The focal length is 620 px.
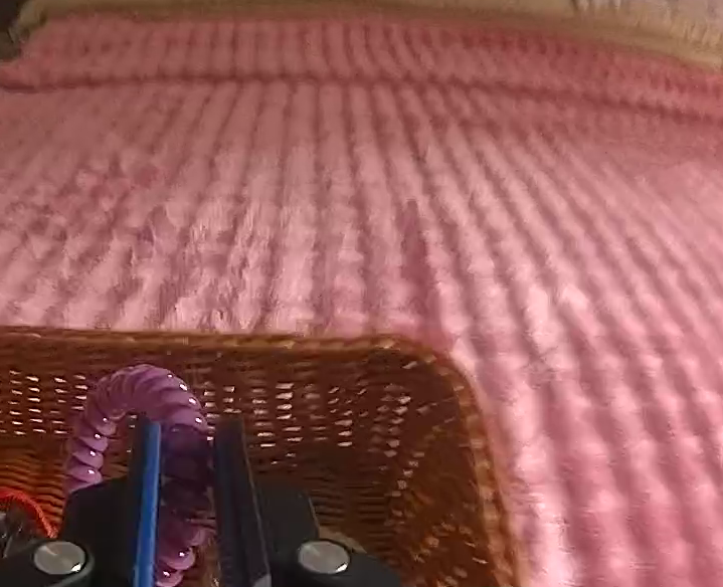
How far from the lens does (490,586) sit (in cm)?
18.3

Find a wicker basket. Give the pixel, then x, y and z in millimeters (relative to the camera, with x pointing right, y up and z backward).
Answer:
(373, 411), at (6, -52, -274)

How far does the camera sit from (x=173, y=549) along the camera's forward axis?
0.378ft

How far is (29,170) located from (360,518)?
0.470 metres

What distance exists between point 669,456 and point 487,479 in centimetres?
16.3

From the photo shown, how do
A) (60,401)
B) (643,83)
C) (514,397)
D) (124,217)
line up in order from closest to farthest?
(60,401)
(514,397)
(124,217)
(643,83)

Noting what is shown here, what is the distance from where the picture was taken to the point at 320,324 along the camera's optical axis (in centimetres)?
37.7

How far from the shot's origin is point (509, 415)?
12.94 inches

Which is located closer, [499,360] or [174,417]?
[174,417]

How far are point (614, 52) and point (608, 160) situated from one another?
44.5cm

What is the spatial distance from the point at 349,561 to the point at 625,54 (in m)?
1.112

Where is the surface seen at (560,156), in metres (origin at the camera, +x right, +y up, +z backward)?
(0.225, 0.145, -0.649)

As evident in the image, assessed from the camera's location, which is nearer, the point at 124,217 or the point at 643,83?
the point at 124,217

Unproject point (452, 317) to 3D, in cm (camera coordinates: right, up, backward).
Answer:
(5.9, -1.5, -39.6)

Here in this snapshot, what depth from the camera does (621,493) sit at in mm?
290

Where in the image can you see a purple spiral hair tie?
[131, 407]

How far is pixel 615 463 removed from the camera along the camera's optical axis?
12.03 inches

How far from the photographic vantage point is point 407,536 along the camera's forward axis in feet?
0.802

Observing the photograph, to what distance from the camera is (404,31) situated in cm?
91.7
